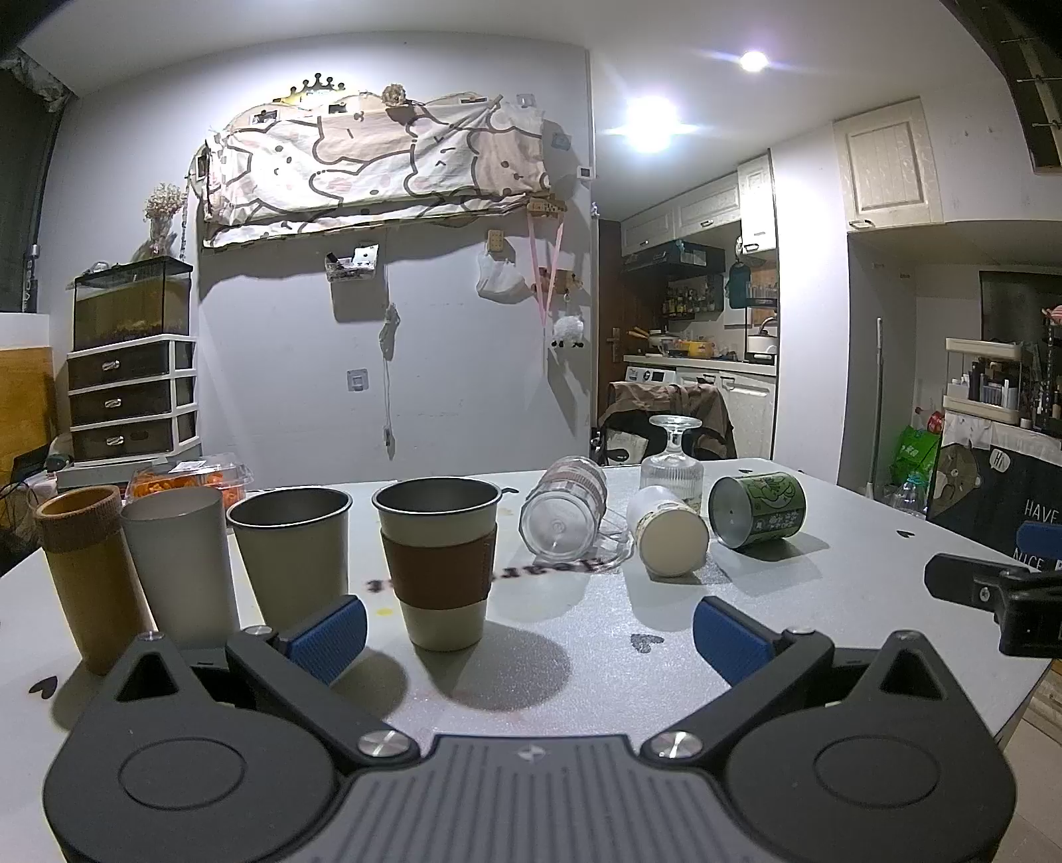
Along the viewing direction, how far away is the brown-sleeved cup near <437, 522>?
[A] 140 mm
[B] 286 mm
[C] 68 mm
B
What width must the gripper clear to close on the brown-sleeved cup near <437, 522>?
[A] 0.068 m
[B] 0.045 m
A
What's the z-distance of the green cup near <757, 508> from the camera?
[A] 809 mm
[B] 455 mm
B
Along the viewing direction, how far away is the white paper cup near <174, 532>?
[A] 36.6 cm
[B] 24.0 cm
B
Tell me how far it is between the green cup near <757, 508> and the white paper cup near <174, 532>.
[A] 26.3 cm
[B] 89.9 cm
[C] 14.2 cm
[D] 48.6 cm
D
